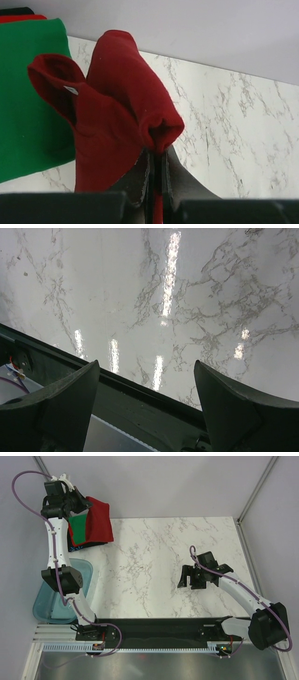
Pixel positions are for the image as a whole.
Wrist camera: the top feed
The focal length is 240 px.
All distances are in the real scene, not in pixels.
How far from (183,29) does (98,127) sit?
1.210 ft

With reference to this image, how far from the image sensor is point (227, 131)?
643 mm

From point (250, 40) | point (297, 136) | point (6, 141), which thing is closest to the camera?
point (6, 141)

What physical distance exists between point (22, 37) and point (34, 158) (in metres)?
0.17

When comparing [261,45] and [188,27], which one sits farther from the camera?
[261,45]

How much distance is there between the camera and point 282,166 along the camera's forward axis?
719mm

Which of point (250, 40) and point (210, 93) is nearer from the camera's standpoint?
point (250, 40)

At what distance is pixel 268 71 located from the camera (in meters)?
0.71

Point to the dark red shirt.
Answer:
(115,110)

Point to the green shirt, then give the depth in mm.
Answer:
(5,98), 320 mm

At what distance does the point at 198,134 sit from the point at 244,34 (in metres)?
0.26

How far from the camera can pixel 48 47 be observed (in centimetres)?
35.5

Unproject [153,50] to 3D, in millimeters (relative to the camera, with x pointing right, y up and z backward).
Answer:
(11, 147, -571)

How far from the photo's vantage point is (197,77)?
2.070 ft

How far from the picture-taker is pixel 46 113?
335 mm

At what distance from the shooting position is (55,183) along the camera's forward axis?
43.0 cm

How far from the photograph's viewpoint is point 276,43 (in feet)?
1.77

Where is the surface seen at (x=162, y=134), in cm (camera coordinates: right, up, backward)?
(0.7, -1.2, -12.8)

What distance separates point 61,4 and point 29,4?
0.05 m
